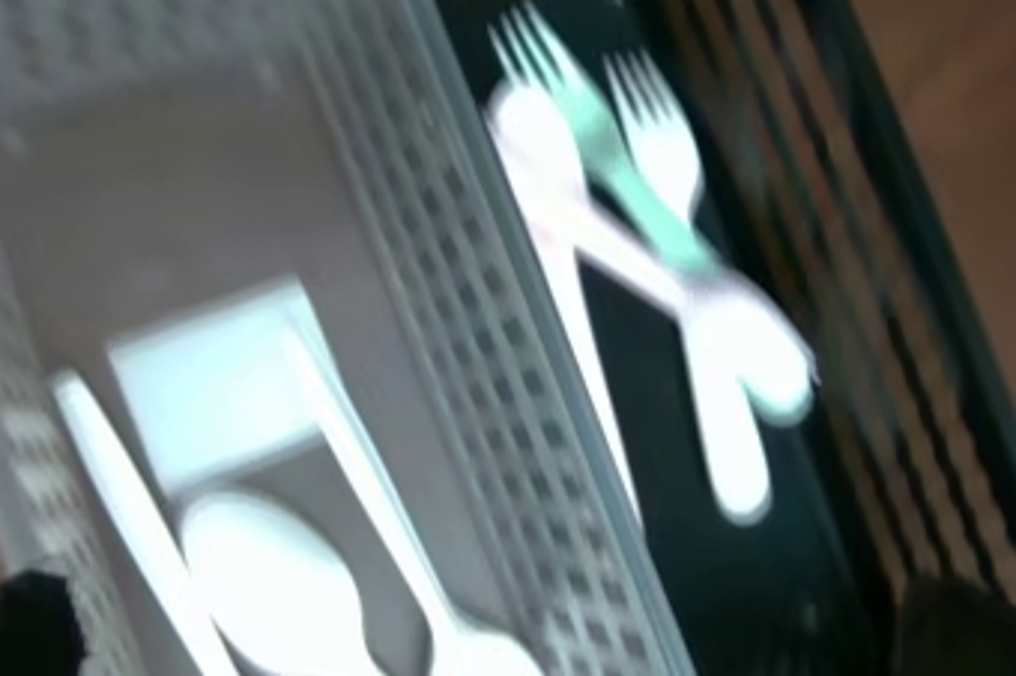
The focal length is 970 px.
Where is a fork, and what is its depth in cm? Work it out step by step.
Position in the image: (661, 142)
Edge pixels: (633, 55), (687, 223)
Span in the image = √((687 − 633)² + (223 − 55)²) = 176 px
Actual span ≈ 6.3 cm
Depth = focal length × actual span / span in the image = 970 × 6.3 / 176 = 34.7 cm
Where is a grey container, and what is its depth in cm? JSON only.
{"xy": [162, 112], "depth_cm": 29.8}
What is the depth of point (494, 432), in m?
0.273
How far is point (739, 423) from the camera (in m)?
0.328
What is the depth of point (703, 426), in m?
0.326
